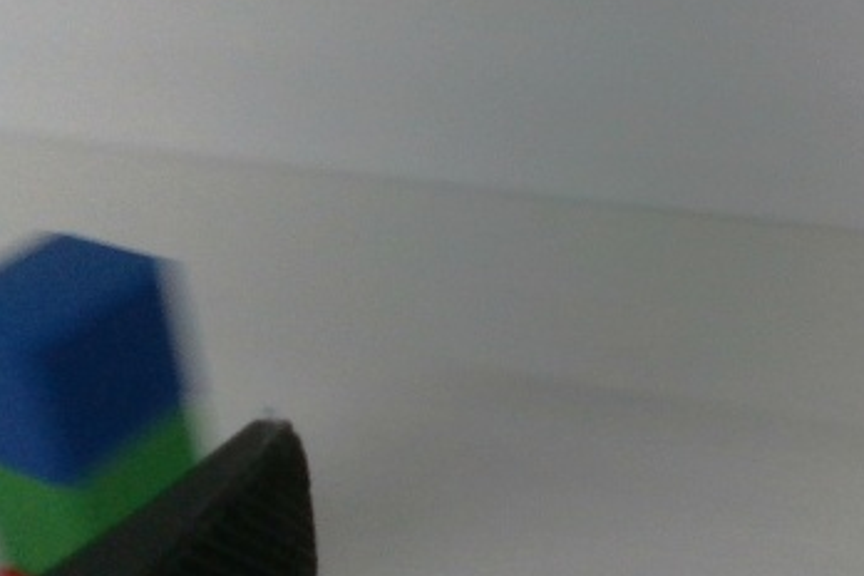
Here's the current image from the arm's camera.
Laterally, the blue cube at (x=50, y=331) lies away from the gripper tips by 16 centimeters to the left.
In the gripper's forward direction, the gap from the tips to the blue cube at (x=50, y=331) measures 18 centimeters.
